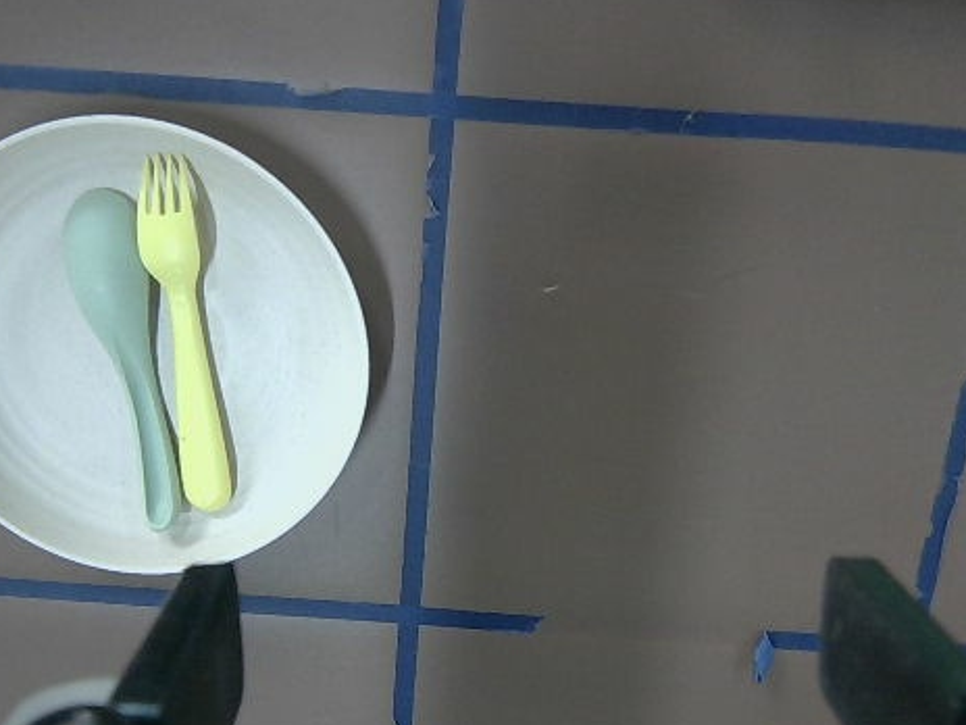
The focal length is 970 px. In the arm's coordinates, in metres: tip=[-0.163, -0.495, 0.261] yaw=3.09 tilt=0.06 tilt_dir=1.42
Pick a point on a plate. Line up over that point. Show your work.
Plate: at (13, 390)
Spot straight below the gripper: (502, 276)
Error right in the picture ≈ -0.216 m
Error up in the picture ≈ -0.048 m
Picture right, in the arm's axes = (cos(yaw), sin(yaw)) = (cos(3.09), sin(3.09)) = (-0.999, 0.052)
Picture up, in the arm's axes = (-sin(yaw), cos(yaw)) = (-0.052, -0.999)
Move = error right × picture right + error up × picture up = -0.216 × (-0.999, 0.052) + (-0.048) × (-0.052, -0.999) = (0.218, 0.037) m
New position = tip + move = (-0.163, -0.495) + (0.218, 0.037) = (0.055, -0.458) m
Length of the move = √(0.218² + 0.037²) = 0.221 m
Lined up before the move (within 0.02 m)? 0.221 ≥ 0.02, so no
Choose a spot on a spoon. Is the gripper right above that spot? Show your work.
Spoon: at (105, 271)
Spot straight below the gripper: (502, 276)
Error right in the picture ≈ -0.165 m
Error up in the picture ≈ 0.008 m
Picture right, in the arm's axes = (cos(yaw), sin(yaw)) = (cos(3.09), sin(3.09)) = (-0.999, 0.052)
Picture up, in the arm's axes = (-sin(yaw), cos(yaw)) = (-0.052, -0.999)
Move = error right × picture right + error up × picture up = -0.165 × (-0.999, 0.052) + 0.008 × (-0.052, -0.999) = (0.164, -0.017) m
New position = tip + move = (-0.163, -0.495) + (0.164, -0.017) = (0.001, -0.512) m
Length of the move = √(0.164² + (-0.017)²) = 0.165 m
Lined up (within 0.02 m)? 0.165 ≥ 0.02, so no
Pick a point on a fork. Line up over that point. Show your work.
Fork: at (165, 209)
Spot straight below the gripper: (502, 276)
Error right in the picture ≈ -0.137 m
Error up in the picture ≈ 0.032 m
Picture right, in the arm's axes = (cos(yaw), sin(yaw)) = (cos(3.09), sin(3.09)) = (-0.999, 0.052)
Picture up, in the arm's axes = (-sin(yaw), cos(yaw)) = (-0.052, -0.999)
Move = error right × picture right + error up × picture up = -0.137 × (-0.999, 0.052) + 0.032 × (-0.052, -0.999) = (0.135, -0.039) m
New position = tip + move = (-0.163, -0.495) + (0.135, -0.039) = (-0.028, -0.534) m
Length of the move = √(0.135² + (-0.039)²) = 0.141 m
Lined up before the move (within 0.02 m)? 0.141 ≥ 0.02, so no
